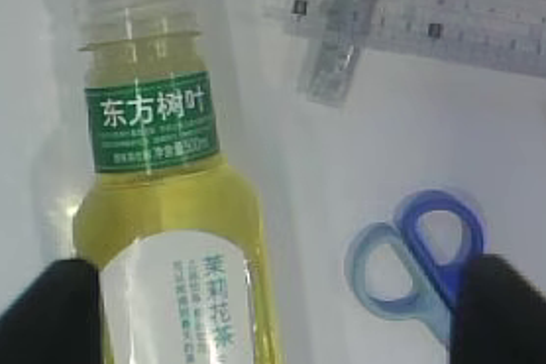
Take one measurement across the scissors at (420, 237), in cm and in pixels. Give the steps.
Physical span ≈ 5.0 cm
Edge pixels: (391, 318), (438, 191)
Apparent span = sqrt((438 - 391)^2 + (318 - 191)^2) = 135 px
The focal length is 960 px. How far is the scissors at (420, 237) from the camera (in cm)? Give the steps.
Depth = focal length * physical span / apparent span = 960 * 5.0 / 135 = 35.6 cm
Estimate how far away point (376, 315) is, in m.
0.36
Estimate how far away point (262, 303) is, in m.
0.30
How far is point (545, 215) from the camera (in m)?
0.37
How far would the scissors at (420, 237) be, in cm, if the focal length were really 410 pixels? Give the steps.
Depth = focal length * physical span / apparent span = 410 * 5.0 / 135 = 15.2 cm
